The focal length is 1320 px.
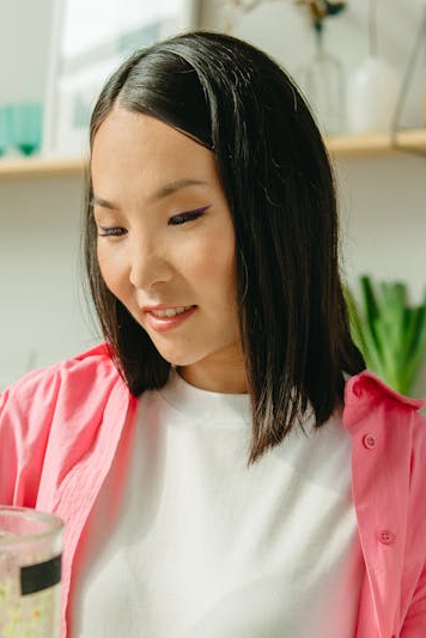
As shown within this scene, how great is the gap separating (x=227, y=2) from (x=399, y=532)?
189 centimetres

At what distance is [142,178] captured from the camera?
109 centimetres

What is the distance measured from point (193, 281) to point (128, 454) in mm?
208

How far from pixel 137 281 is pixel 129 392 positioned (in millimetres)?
180

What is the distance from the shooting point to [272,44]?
2.77m

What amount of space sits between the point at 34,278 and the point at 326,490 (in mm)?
1966

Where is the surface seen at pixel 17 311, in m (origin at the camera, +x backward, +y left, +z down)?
(-3.06, 0.46, -0.02)

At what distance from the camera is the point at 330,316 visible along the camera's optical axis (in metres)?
1.20

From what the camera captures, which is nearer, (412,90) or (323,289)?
(323,289)

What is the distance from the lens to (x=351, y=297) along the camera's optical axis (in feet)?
8.73

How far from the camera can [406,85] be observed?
2.64 meters

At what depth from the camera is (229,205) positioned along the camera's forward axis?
43.7 inches

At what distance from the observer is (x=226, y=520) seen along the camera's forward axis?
1.15 meters

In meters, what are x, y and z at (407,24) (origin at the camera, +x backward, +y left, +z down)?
(-2.64, -0.38, -0.58)

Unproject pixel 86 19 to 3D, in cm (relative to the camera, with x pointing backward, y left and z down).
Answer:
(-288, 27, -65)

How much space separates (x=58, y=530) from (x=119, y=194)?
0.41 metres

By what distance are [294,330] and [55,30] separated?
6.23ft

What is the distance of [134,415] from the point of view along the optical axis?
1.24 metres

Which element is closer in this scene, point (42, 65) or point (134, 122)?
point (134, 122)

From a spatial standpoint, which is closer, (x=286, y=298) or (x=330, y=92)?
(x=286, y=298)

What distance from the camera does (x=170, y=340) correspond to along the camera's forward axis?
113cm
